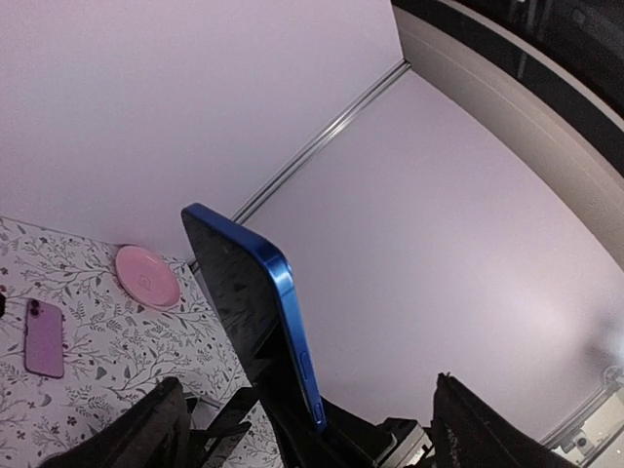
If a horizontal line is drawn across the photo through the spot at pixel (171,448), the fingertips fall above it.
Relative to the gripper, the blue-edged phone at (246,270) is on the left.
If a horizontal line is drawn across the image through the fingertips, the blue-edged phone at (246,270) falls above it.
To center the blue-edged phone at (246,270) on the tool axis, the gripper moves 2 cm left and 3 cm up.
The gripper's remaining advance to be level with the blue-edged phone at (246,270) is 3 cm.
